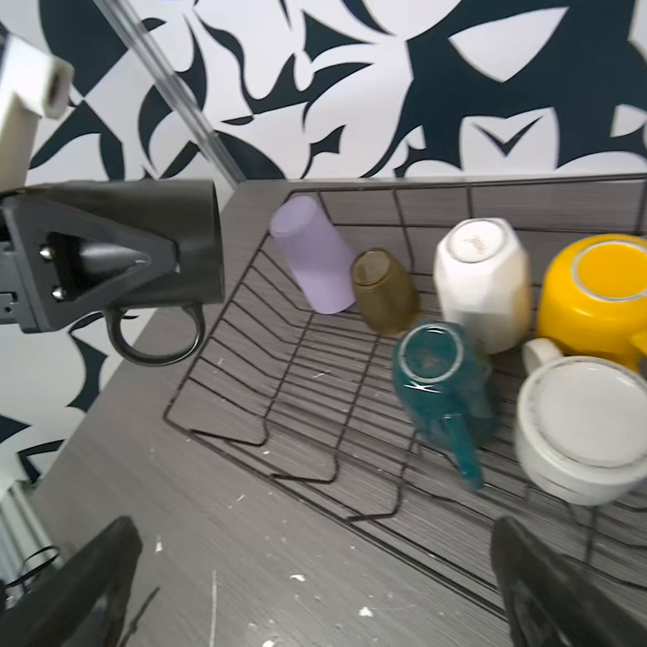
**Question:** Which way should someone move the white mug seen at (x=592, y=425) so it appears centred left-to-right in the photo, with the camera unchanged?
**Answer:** Left.

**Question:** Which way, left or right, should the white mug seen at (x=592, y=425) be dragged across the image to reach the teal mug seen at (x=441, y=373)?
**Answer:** Left.

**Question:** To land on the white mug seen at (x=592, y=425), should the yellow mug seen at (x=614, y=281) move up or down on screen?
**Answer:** Down.

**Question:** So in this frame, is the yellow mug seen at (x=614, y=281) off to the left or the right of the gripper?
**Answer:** Right.

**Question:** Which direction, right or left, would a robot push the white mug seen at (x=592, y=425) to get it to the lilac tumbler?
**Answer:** Left.

